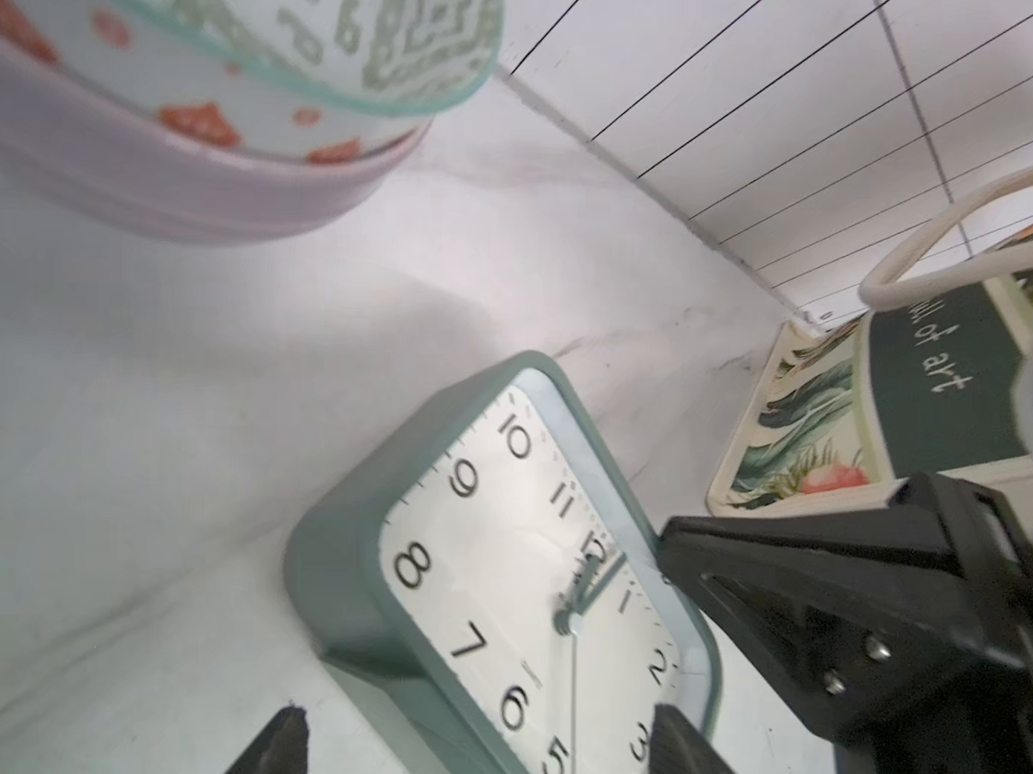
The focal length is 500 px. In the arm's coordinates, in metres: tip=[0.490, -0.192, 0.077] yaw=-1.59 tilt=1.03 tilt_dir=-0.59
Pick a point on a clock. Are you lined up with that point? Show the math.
Clock: at (504, 630)
Where the gripper would land if lowered straight down: (344, 703)
Offset right in the picture ~ 0.037 m
Offset up in the picture ~ 0.016 m
Picture right, in the arm's axes = (cos(yaw), sin(yaw)) = (cos(-1.59), sin(-1.59)) = (-0.019, -1.000)
Picture up, in the arm's axes = (-sin(yaw), cos(yaw)) = (1.000, -0.019)
Move = offset right * picture right + offset up * picture up = 0.037 * (-0.019, -1.000) + 0.016 * (1.000, -0.019) = (0.015, -0.037) m
New position = tip + move = (0.490, -0.192) + (0.015, -0.037) = (0.505, -0.229) m
Distance to move = sqrt(0.015**2 + (-0.037)**2) = 0.040 m
Lined up (within 0.02 m)? 0.040 >= 0.02, so no
